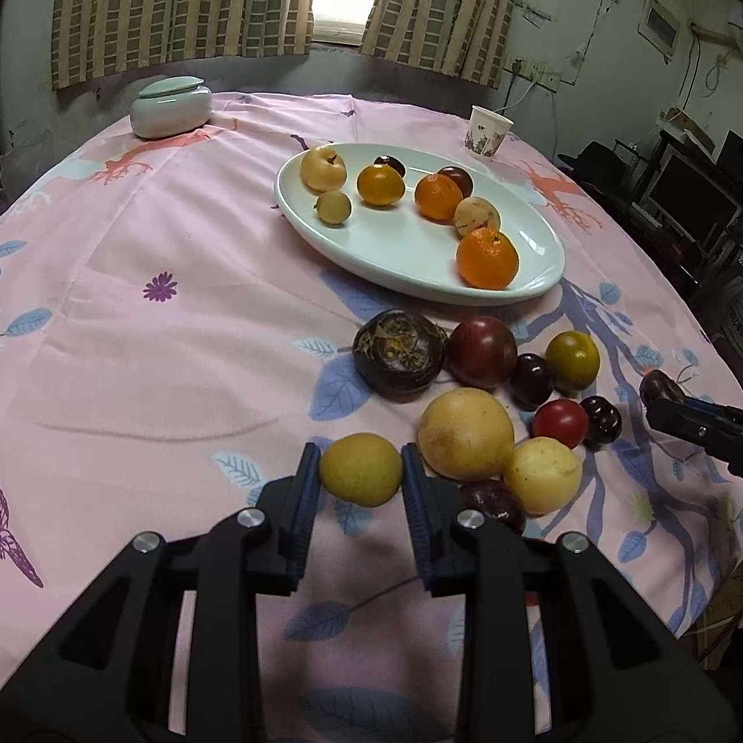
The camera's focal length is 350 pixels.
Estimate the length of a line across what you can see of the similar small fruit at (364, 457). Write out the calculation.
Actual span ≈ 2.4 cm
Edge pixels: (351, 501), (372, 433)
Span in pixels = √((372 - 351)² + (501 - 433)²) = 71 px
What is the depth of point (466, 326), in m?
0.18
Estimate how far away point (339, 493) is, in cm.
10.8
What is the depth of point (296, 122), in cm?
45.0
